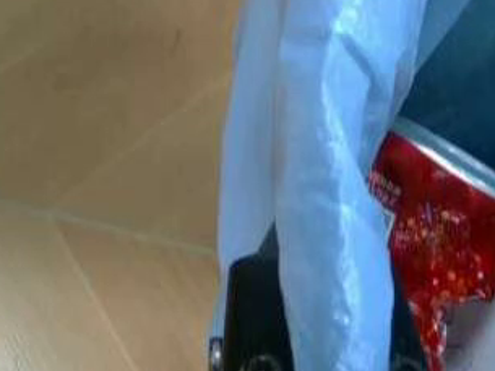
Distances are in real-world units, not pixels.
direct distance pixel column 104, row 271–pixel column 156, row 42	237 mm
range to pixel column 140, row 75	674 mm
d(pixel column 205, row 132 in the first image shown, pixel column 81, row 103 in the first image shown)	150 mm
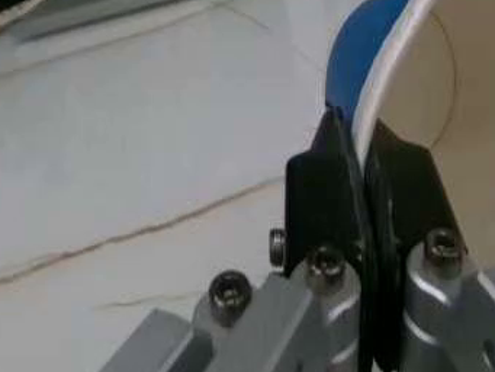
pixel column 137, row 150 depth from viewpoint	382 mm
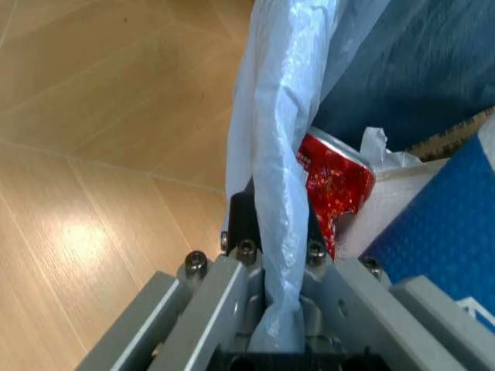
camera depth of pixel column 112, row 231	615 mm
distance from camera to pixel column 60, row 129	628 mm
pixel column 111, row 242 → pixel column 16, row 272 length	186 mm
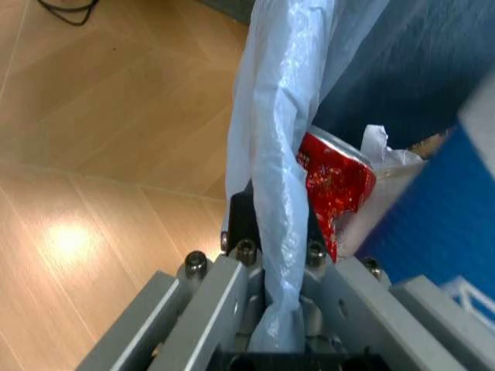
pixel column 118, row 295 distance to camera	715 mm
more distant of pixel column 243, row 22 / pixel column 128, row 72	Pixel column 243, row 22
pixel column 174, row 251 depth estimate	792 mm
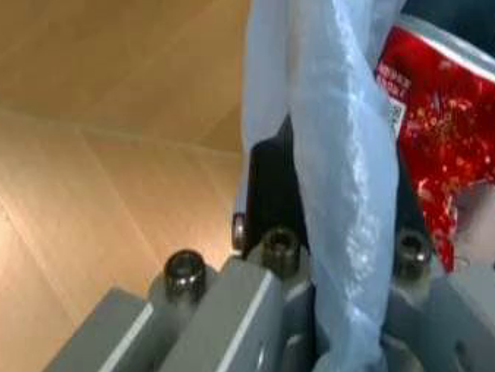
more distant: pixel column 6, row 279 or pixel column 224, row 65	Pixel column 224, row 65
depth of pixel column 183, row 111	863 mm
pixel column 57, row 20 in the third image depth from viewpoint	682 mm
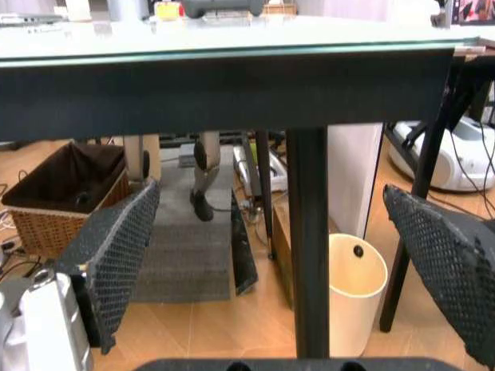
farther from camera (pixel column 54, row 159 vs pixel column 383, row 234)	Pixel column 383, row 234
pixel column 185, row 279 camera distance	1000 mm
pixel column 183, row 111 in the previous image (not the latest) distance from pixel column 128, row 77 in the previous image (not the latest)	107 mm
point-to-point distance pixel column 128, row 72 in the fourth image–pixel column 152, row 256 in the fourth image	470 mm
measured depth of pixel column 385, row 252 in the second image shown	93 mm
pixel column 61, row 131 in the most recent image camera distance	190 mm
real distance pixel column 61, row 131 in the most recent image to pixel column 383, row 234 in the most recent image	1438 mm
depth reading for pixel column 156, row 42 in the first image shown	694 mm
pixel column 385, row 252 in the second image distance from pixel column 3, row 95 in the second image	577 mm
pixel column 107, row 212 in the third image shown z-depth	621 mm
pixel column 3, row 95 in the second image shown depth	571 mm
